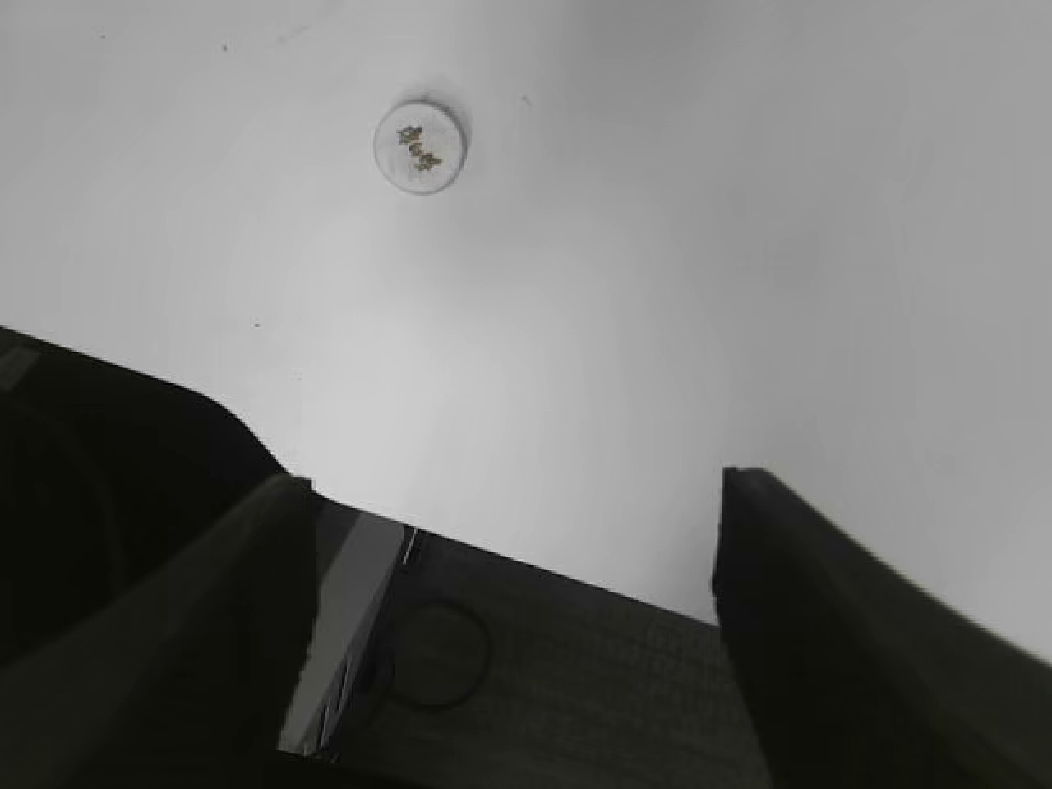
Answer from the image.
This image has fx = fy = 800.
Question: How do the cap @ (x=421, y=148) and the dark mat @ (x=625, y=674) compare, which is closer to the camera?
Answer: The cap.

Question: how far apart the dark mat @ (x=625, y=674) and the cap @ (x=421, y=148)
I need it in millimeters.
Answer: Approximately 1082mm.

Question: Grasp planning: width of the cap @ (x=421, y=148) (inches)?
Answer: Approximately 1.2in.

